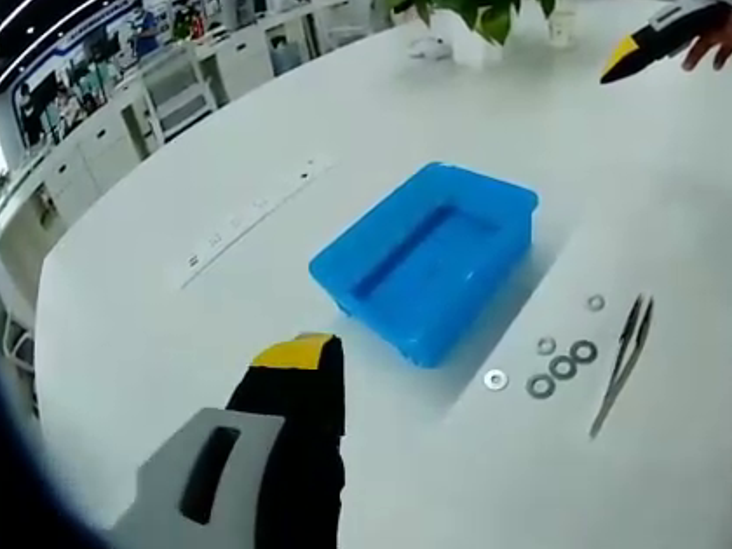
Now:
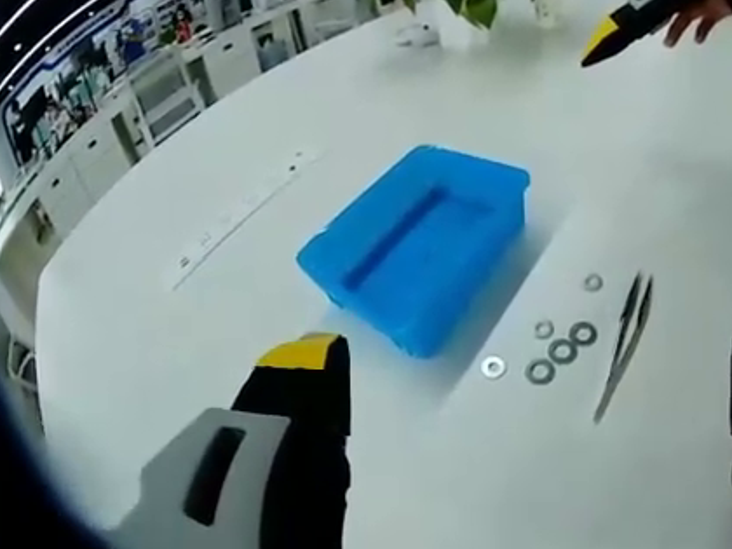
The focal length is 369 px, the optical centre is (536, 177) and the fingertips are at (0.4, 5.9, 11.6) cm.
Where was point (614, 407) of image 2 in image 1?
[610, 422]
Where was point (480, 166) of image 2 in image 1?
[489, 185]
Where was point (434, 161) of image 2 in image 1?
[445, 178]
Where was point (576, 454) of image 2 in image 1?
[573, 465]
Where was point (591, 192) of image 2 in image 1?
[598, 214]
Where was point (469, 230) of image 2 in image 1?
[477, 247]
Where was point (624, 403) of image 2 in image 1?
[621, 418]
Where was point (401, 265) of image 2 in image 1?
[410, 278]
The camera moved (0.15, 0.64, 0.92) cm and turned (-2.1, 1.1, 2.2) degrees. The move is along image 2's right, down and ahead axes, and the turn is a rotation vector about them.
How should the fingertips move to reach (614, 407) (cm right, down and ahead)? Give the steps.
In image 1: (610, 422)
Lens distortion: too large to triangulate
Depth by eye ≈ 19.5 cm
Right of the camera ≈ 4.9 cm
Down from the camera ≈ 14.5 cm
Offset = (right, down, depth) - fingertips = (4.9, 14.5, 19.5) - (0.4, 5.9, 11.6) = (4.5, 8.6, 7.9) cm
Would the fingertips close on that exact spot? no
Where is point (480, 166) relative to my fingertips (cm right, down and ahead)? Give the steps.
In image 1: (489, 185)
Lens distortion: small
Corrected for the turn = (489, 185) rotated by (2.1, -1.1, -2.2) degrees = (482, 173)
Parallax in y = 173 - 166 = 7 px, too small to triangulate
Depth by eye ≈ 31.7 cm
Right of the camera = (x - centre x) * depth / focal length = (480 - 536) * 31.7 / 369 = -4.8 cm
Down from the camera = (y - centre y) * depth / focal length = (166 - 177) * 31.7 / 369 = -0.9 cm
Offset = (right, down, depth) - fingertips = (-4.8, -0.9, 31.7) - (0.4, 5.9, 11.6) = (-5.2, -6.8, 20.1) cm
Would the fingertips close on that exact spot? no
